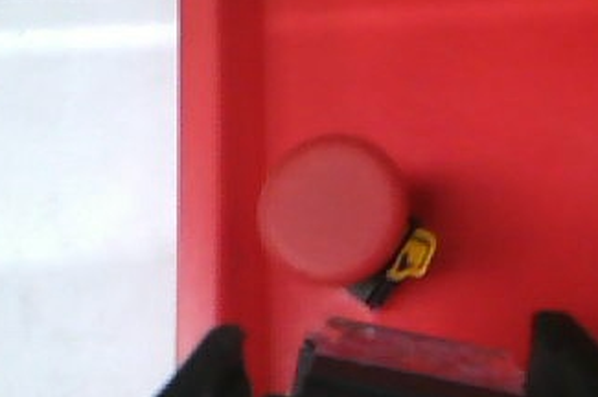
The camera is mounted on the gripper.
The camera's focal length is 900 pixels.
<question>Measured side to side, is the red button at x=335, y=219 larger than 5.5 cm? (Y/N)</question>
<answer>N</answer>
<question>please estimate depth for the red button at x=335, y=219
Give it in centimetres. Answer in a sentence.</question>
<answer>I'd say 22.9 cm.</answer>
